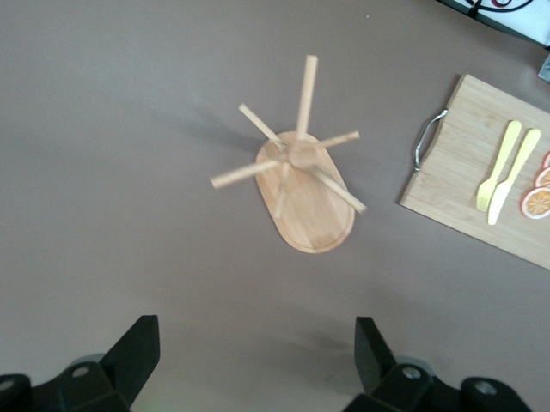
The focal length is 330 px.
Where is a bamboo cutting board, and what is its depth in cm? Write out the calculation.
Position in the image: (447, 184)
Edges: (470, 235), (527, 104)
Span in pixels = √((527 - 470)² + (235 - 104)²) = 143 px
True span ≈ 24.0 cm
Depth = focal length · true span / span in pixels = 330 · 24.0 / 143 = 55.4 cm
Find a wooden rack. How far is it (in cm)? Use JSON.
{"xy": [304, 197], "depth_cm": 57.6}
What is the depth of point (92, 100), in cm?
54.9
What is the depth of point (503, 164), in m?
0.564
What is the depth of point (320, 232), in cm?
58.7
